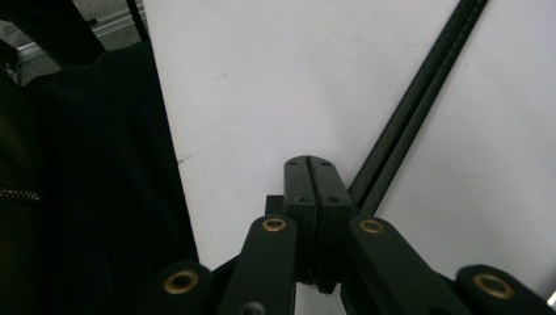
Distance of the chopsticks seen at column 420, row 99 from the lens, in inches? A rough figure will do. 5
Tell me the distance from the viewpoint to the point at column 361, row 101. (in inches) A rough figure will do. 5
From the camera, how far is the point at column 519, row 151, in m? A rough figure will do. 0.11
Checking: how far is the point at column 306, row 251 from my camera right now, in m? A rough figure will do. 0.07
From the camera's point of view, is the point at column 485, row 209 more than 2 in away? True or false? true
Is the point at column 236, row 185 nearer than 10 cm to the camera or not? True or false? false
